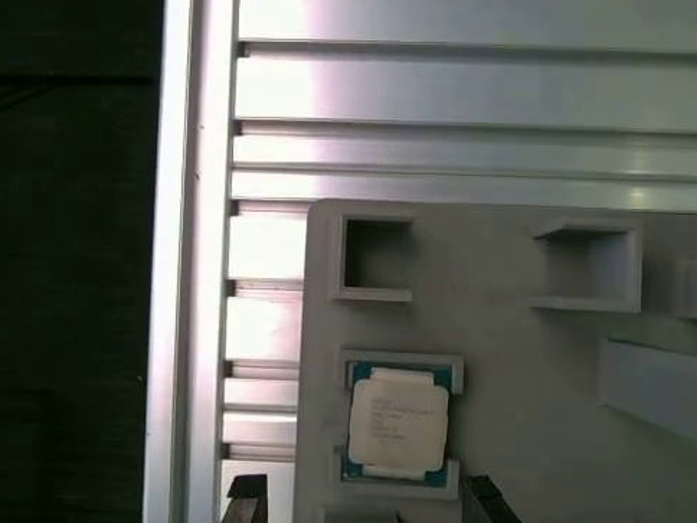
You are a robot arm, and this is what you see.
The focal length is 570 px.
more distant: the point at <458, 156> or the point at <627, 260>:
the point at <458, 156>
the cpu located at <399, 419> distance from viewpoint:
26 cm
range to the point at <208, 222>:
28 cm
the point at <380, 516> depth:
27 cm
